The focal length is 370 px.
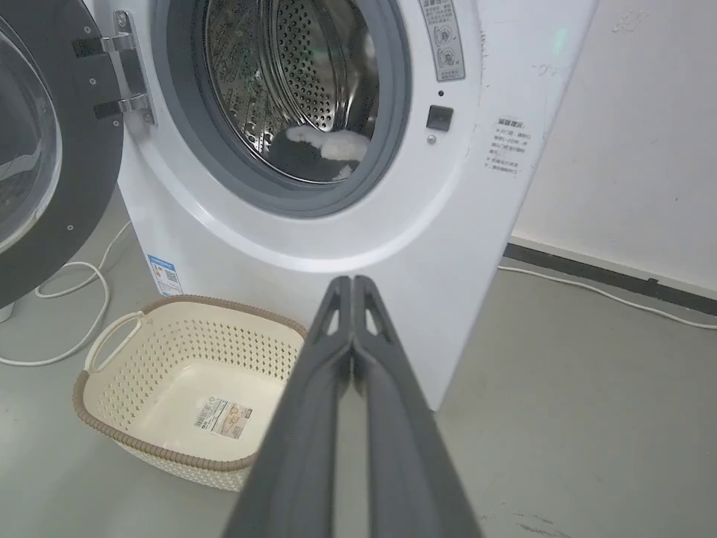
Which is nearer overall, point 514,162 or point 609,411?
point 514,162

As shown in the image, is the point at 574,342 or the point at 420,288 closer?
the point at 420,288

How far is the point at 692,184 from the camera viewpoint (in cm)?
74.5

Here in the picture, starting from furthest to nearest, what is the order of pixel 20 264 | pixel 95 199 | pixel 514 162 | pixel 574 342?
pixel 574 342 > pixel 95 199 > pixel 20 264 > pixel 514 162

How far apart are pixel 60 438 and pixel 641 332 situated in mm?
1147

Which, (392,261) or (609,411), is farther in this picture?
(609,411)

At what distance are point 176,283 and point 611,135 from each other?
93.1cm

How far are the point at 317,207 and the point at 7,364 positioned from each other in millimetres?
690

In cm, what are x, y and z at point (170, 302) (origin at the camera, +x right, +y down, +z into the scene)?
(-31.2, 5.7, 59.7)

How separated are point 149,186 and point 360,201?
36.3 centimetres

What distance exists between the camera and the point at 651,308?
0.873 meters

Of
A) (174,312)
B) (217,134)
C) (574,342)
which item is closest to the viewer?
(217,134)

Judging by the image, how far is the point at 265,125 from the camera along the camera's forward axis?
632mm

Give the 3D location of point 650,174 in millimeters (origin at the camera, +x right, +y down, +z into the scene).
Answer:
(606, -196, 766)

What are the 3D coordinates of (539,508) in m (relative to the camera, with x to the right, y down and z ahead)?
(0.267, 0.354, 0.542)

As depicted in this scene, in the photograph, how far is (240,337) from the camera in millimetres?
632

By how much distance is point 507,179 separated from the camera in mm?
350

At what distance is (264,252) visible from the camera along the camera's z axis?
0.569 meters

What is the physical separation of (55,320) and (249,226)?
538 mm

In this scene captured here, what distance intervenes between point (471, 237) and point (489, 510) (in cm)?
41.4

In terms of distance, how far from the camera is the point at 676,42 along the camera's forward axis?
0.637 meters

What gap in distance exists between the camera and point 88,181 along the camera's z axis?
0.458m

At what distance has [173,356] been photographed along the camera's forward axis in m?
0.641
